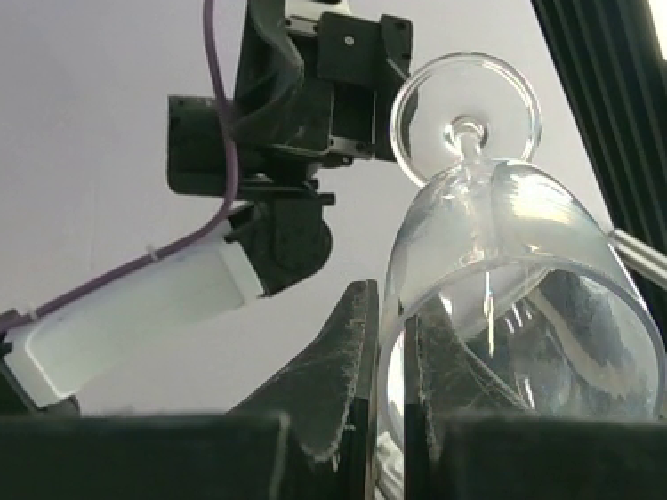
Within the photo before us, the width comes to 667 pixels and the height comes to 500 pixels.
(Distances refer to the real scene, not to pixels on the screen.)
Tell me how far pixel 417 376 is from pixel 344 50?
384 mm

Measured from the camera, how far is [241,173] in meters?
0.512

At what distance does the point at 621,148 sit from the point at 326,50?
304.8 centimetres

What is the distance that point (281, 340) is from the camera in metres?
0.932

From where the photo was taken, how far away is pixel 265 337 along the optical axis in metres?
0.921

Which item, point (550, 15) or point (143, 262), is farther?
point (550, 15)

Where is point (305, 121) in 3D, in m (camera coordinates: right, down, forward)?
(-0.017, -0.079, 0.430)

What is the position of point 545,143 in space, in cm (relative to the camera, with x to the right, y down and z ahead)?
(29.1, -14.7, 93.1)

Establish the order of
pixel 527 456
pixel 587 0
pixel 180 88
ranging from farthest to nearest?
1. pixel 587 0
2. pixel 180 88
3. pixel 527 456

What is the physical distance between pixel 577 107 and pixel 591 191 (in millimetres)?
2540

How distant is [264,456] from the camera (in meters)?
0.037

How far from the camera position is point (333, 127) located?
449 mm

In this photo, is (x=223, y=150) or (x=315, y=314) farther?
(x=315, y=314)

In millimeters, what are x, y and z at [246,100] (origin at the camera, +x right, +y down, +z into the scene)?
(-50, -88, 410)

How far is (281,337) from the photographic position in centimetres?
92.9

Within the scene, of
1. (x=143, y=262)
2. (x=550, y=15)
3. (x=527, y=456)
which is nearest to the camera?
(x=527, y=456)

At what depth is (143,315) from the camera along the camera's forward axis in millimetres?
521

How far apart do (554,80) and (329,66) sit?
551mm

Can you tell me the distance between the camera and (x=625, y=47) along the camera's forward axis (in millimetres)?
2680

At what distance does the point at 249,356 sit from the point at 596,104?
2.696m

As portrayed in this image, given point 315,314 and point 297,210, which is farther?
point 315,314

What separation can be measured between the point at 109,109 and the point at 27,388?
341mm

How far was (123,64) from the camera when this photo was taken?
2.392 ft
